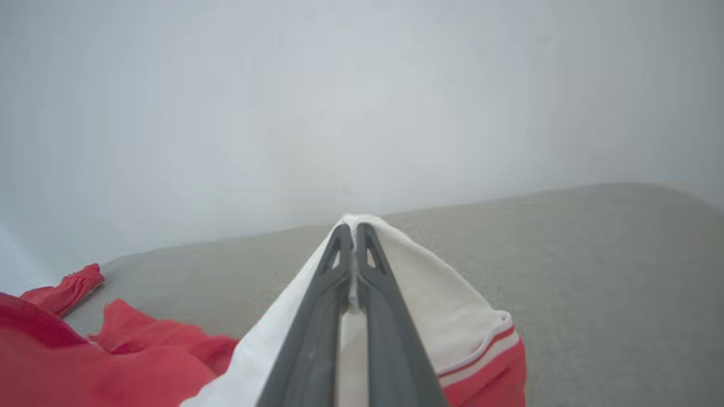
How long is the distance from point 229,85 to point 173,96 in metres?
0.13

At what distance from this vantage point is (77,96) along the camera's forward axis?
0.59m

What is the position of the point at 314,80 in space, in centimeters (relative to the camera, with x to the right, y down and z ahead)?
(-8.7, -26.5, 50.4)

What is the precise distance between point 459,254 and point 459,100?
1.034 ft

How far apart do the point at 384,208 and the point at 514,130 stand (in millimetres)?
282

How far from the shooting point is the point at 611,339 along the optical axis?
18.9 centimetres

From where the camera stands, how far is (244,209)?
650 mm

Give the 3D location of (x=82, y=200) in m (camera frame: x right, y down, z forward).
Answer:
(-0.759, -0.066, 0.717)

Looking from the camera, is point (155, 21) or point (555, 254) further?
point (155, 21)

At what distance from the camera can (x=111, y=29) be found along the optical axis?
516 millimetres

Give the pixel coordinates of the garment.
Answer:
(430,293)

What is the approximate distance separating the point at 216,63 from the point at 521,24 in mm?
536

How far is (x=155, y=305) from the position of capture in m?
0.35

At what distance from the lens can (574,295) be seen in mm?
227

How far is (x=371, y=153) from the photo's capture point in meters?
0.55

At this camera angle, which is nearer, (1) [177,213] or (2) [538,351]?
(2) [538,351]

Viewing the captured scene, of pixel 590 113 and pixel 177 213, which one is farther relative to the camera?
pixel 177 213

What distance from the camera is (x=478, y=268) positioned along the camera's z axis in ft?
0.91
